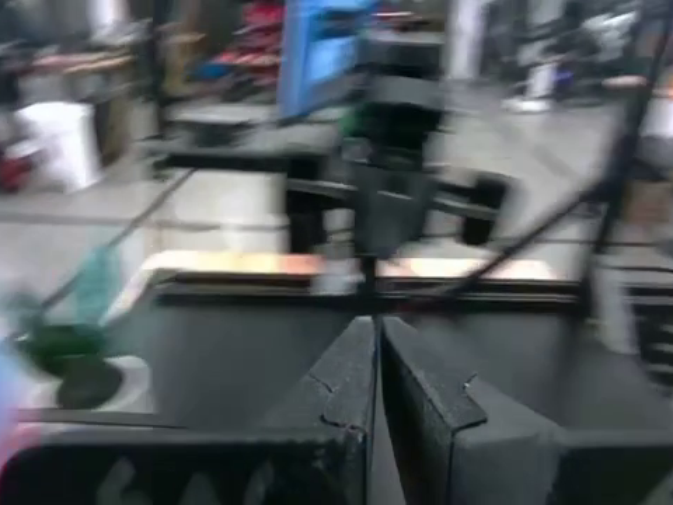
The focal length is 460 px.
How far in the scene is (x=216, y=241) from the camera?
2.923 m

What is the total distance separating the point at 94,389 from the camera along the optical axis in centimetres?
40.7

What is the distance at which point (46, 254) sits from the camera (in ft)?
8.763

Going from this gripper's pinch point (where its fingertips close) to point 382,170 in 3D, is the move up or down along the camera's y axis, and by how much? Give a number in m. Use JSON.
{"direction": "up", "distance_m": 0.083}

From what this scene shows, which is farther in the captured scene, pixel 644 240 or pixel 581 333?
pixel 644 240

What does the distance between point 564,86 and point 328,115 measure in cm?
464.2

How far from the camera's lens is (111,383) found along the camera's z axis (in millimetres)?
431

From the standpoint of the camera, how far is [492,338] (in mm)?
681

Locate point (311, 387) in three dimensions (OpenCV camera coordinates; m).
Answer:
(-0.004, 0.021, 0.069)

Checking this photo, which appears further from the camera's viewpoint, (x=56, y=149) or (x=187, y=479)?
(x=56, y=149)

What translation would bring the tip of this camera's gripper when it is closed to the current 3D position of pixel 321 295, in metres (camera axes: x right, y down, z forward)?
(-0.034, 0.050, 0.642)

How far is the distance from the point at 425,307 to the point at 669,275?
48.5 centimetres

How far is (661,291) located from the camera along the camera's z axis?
2.595ft

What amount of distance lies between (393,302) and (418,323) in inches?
2.42

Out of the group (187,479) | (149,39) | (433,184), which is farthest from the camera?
(149,39)

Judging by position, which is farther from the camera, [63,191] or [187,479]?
[63,191]

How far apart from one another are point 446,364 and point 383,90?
30.7cm

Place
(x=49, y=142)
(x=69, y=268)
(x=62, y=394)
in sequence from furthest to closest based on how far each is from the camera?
(x=49, y=142) → (x=69, y=268) → (x=62, y=394)

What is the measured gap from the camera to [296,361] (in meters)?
0.624

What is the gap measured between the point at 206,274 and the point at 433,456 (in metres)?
0.782

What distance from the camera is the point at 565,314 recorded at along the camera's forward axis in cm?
74.6

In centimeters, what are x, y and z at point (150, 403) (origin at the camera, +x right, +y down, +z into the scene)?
(-20.4, 16.6, 49.6)

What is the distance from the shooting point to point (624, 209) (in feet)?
2.232

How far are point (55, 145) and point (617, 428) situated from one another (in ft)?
13.123

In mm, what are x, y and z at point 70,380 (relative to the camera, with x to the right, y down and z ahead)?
(-235, 113, 398)

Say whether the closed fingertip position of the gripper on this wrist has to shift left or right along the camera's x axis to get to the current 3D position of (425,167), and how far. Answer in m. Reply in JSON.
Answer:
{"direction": "right", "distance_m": 0.059}

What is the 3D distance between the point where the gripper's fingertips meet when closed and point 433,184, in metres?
0.251
